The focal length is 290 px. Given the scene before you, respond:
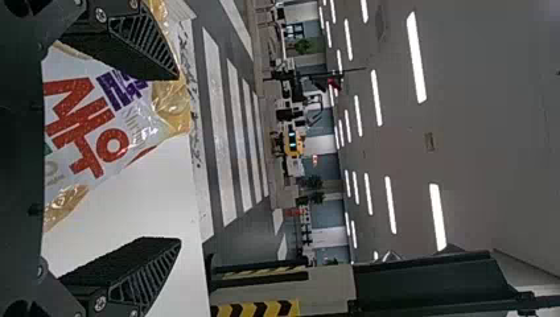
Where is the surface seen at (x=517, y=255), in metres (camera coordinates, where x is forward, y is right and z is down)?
(2.458, 2.010, 0.851)

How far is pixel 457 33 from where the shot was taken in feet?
9.744

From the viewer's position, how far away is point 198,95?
2806 millimetres

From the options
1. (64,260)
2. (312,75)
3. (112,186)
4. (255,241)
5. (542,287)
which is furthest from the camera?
(312,75)

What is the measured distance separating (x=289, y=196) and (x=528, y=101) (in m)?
5.120

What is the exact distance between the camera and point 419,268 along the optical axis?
1463 millimetres

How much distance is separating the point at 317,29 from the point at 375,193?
5791 mm

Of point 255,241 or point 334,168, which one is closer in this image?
point 255,241

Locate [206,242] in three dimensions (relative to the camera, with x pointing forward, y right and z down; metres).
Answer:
(2.574, -0.699, 0.766)

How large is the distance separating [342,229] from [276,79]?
612.6 cm

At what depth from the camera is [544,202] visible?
2106 mm

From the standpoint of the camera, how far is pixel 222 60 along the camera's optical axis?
3.880 metres

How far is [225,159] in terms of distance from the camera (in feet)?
11.232

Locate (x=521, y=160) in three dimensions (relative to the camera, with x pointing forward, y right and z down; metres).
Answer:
(2.285, 1.901, 0.026)

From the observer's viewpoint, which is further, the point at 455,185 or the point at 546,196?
the point at 455,185

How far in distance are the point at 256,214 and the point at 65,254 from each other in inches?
181.63

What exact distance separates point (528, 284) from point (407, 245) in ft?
11.617

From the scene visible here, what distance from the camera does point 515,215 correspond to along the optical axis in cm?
242.8

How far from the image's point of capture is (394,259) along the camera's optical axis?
1.663 metres

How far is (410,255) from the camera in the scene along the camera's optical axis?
17.610 ft

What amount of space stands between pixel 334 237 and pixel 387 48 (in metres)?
7.035

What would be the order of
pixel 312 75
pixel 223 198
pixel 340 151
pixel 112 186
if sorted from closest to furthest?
pixel 112 186 → pixel 223 198 → pixel 312 75 → pixel 340 151

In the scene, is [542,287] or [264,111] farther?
[264,111]
